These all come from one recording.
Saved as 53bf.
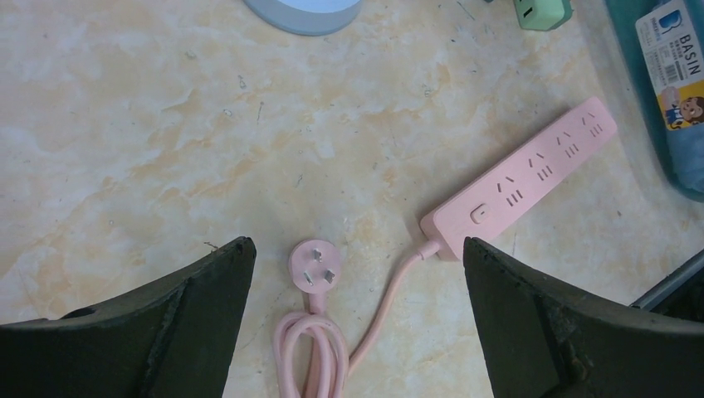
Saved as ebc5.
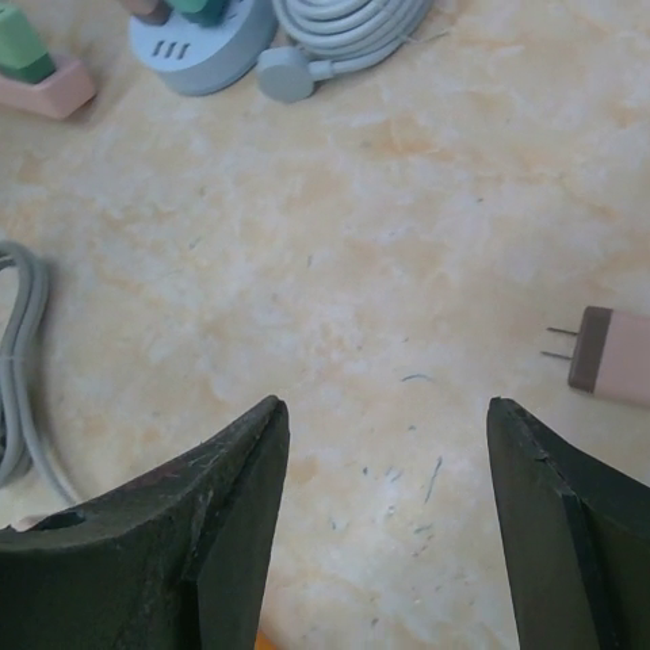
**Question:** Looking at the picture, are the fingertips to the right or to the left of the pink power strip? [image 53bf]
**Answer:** left

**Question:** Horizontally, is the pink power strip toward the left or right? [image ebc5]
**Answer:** left

